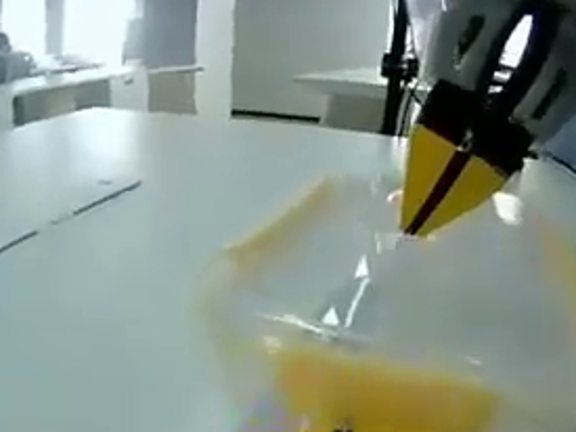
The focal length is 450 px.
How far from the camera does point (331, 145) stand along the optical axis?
72.3cm

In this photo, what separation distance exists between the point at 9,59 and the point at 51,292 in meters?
4.87

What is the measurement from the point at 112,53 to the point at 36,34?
188.3 cm

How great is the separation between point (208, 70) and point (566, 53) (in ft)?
14.95

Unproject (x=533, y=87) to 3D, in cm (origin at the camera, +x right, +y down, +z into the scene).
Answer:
(10.3, -5.6, 16.2)

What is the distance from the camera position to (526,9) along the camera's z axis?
6.09 inches

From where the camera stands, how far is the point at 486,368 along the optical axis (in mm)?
220

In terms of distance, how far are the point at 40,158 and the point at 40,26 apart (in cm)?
654.6

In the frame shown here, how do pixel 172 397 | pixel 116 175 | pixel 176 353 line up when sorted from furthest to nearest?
pixel 116 175, pixel 176 353, pixel 172 397

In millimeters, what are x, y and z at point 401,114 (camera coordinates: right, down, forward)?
(273, -250, 1039)

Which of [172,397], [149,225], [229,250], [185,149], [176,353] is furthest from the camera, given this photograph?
[185,149]

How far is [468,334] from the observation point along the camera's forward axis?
251 mm

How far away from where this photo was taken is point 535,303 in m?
0.28

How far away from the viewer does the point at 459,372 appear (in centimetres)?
21.6

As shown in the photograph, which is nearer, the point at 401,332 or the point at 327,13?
the point at 401,332

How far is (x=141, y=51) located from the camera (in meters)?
4.38

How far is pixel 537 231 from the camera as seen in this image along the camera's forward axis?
40.5 cm

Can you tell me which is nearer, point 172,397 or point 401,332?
point 172,397

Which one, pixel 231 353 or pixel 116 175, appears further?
pixel 116 175

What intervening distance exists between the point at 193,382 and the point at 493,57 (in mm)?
210

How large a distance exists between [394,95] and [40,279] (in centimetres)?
91.8

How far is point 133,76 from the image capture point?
9.832 ft

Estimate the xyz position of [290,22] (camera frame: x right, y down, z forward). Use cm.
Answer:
(-1.8, -224.7, 480.1)
